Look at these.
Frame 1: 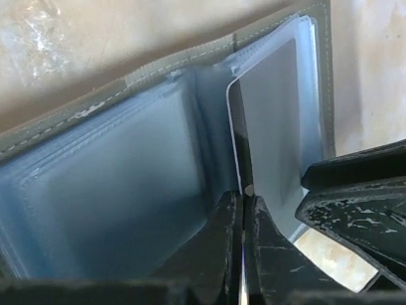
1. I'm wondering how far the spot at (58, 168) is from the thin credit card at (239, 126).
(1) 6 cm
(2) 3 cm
1
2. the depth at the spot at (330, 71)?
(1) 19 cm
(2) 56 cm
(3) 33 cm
1
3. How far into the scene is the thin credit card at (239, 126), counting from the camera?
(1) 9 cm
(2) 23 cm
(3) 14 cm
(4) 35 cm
3
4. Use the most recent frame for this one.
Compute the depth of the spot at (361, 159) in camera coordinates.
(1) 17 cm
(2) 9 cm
1
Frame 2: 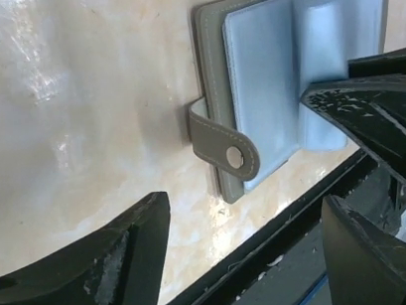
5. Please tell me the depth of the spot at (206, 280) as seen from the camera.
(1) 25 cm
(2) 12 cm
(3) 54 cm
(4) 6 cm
1
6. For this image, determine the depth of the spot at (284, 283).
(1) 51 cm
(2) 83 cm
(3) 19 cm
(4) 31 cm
4
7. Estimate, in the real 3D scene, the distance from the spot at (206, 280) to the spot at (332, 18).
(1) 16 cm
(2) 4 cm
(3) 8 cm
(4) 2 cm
1
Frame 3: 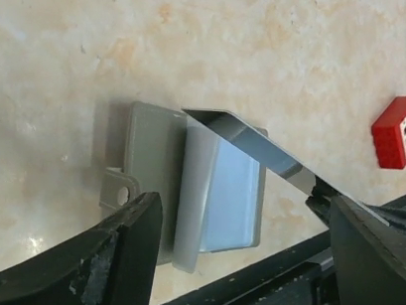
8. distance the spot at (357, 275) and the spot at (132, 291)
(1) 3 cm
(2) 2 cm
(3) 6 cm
3
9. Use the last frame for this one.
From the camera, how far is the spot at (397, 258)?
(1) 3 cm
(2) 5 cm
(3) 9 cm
3
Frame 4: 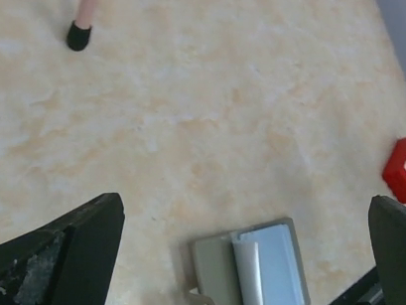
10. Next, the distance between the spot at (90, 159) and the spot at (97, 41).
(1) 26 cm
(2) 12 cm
2
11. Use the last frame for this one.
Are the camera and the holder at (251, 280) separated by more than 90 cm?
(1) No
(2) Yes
1
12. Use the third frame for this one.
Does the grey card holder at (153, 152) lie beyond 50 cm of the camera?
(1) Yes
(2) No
2
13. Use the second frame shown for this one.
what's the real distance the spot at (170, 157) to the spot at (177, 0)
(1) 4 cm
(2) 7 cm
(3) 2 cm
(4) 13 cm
2
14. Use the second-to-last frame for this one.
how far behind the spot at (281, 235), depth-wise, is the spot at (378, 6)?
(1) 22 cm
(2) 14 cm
2
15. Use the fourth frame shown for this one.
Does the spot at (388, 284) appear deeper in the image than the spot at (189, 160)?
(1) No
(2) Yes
1
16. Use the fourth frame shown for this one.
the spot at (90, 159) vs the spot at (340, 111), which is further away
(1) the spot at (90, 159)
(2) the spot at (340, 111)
2
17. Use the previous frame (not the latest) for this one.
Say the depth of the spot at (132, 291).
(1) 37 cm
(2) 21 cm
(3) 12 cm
3
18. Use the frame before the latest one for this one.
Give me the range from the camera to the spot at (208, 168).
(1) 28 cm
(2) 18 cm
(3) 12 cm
1
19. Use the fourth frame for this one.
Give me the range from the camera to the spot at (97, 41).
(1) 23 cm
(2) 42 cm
2
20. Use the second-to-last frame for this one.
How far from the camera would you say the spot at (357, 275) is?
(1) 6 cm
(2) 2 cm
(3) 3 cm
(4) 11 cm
4
